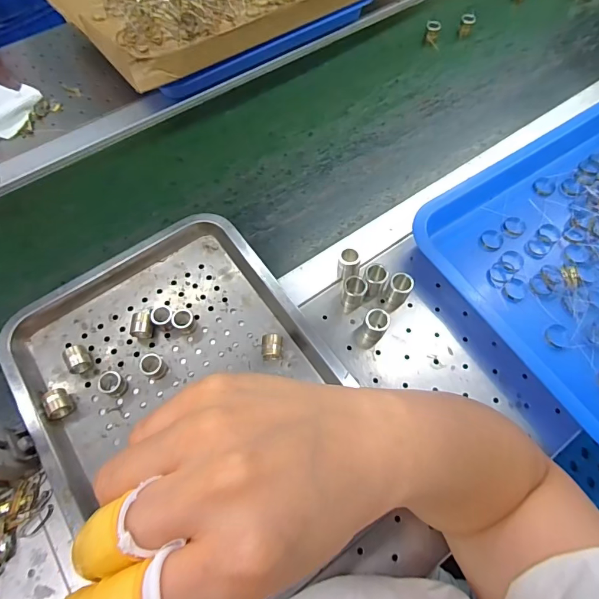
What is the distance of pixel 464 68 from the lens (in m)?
0.59

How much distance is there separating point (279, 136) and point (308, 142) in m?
0.04

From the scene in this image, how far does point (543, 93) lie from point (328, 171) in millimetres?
332

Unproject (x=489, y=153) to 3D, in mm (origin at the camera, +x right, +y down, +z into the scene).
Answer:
(235, -180, 507)

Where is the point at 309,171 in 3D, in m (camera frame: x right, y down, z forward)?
(0.012, -0.160, 0.510)

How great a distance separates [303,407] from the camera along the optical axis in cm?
14.8

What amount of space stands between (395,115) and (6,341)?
521 mm

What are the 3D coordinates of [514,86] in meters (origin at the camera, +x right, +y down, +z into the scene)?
(0.301, -0.297, 0.572)

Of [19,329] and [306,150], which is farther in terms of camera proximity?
[306,150]

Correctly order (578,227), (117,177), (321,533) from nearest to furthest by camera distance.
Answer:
(321,533) < (578,227) < (117,177)

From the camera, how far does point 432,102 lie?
561mm

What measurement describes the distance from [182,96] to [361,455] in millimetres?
557

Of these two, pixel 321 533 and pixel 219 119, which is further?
pixel 219 119

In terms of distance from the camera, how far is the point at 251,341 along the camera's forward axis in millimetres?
402

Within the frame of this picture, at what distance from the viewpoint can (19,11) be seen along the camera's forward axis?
130.4cm

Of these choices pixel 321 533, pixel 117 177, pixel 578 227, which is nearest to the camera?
pixel 321 533

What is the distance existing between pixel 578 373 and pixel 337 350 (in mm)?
228

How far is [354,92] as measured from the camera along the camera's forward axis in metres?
0.57

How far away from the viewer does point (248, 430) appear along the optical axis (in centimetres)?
12.9

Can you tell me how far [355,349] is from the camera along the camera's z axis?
40.1cm

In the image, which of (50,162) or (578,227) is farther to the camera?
(50,162)

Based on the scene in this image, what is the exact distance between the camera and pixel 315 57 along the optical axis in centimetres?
60.3

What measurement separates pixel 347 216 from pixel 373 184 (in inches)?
2.25
